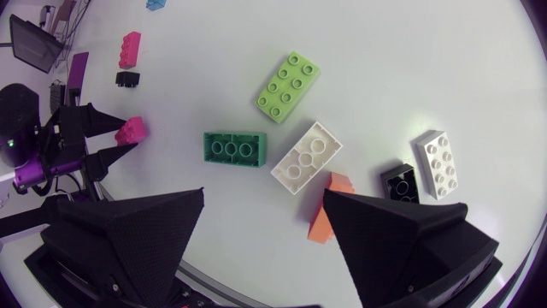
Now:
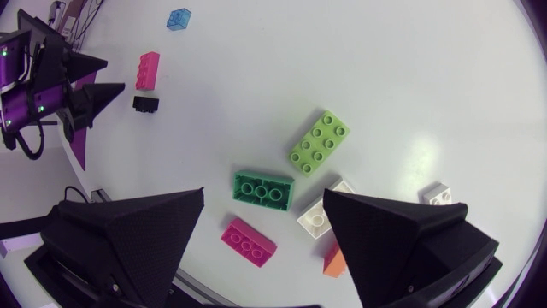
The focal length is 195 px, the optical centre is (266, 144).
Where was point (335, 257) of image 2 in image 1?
[318, 218]
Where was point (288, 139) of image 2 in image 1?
[257, 89]
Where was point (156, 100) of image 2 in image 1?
[137, 74]
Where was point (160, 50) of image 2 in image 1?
[141, 30]
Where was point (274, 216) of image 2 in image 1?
[247, 173]
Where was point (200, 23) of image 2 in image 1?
[176, 0]
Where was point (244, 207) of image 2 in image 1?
[215, 168]
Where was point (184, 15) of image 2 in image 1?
out of view
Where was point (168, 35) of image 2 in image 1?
[148, 15]
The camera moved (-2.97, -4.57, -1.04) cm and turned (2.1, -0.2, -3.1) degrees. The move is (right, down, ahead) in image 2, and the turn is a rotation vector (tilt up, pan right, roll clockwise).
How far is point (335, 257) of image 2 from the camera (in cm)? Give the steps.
Match in image 1: (318, 218)
Lens distortion: too large to triangulate
Estimated depth ≈ 16.8 cm
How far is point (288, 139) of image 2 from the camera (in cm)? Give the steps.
Match in image 1: (257, 89)
Lens distortion: small
Without the rotation = (257, 89) rotated by (-2.1, 0.2, 3.1) degrees = (261, 96)
Disparity in y = 96 − 139 = -43 px
Pixels from centre = 96 − 144 = -48 px
Depth = (focal length × move down − pixels from centre × move ahead) / disparity = (195 × (-4.57) − (-48) × (-1.04)) / (-43) = (-891.15 − 49.92) / (-43) = -941.07 / (-43) = 21.9 cm
